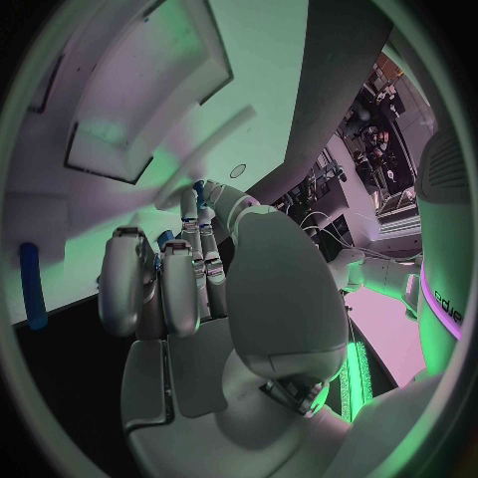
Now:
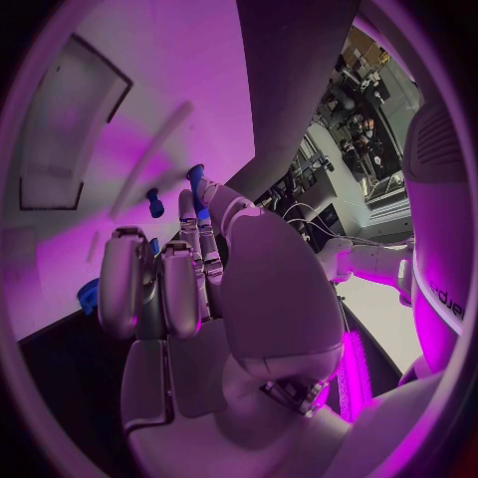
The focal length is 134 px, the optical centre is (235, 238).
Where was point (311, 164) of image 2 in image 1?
[325, 173]
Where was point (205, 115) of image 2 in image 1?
[259, 121]
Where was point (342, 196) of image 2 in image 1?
[353, 208]
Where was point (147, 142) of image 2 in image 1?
[209, 135]
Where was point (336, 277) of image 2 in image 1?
[346, 286]
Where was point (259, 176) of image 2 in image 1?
[281, 182]
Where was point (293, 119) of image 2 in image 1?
[319, 132]
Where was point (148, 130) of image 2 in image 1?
[214, 124]
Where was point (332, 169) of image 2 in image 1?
[344, 180]
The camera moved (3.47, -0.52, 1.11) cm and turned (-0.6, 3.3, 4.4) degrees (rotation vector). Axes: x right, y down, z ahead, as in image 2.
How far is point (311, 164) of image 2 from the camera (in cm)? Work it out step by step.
Same point in image 1: (325, 173)
Lens distortion: too large to triangulate
Estimated depth ≈ 124.4 cm
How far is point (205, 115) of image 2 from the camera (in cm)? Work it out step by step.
Same point in image 1: (259, 121)
Lens distortion: too large to triangulate
Estimated depth ≈ 9.5 cm
